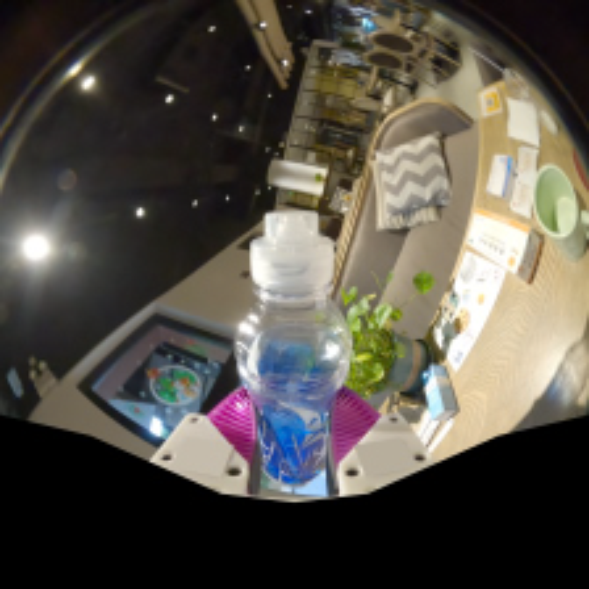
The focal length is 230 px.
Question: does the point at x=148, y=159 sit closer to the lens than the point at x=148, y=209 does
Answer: yes

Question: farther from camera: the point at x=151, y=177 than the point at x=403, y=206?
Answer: yes

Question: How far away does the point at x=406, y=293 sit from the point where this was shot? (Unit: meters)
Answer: 1.11

